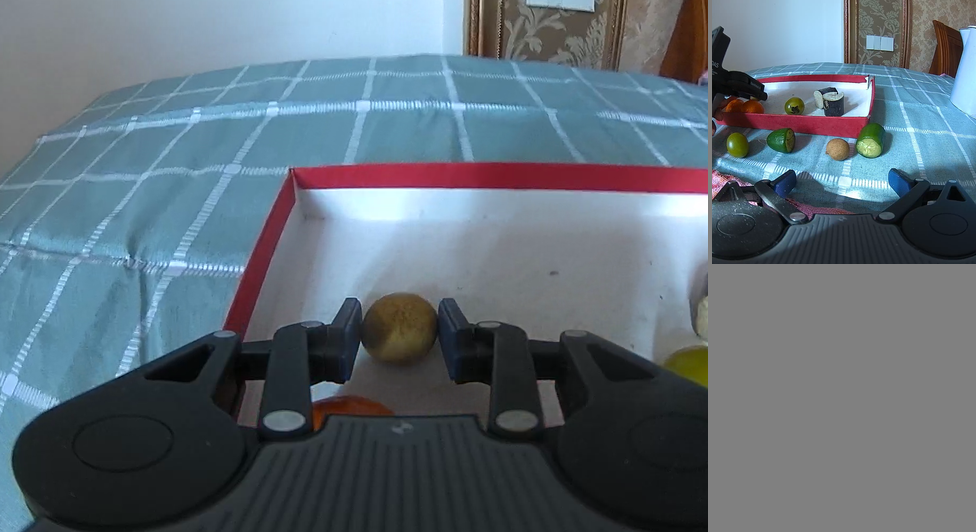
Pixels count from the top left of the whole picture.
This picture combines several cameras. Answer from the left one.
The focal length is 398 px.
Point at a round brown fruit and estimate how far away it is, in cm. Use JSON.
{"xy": [399, 327], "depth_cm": 13.9}
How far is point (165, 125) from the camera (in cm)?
36.2
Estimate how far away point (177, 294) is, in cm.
18.4
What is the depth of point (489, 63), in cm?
47.3
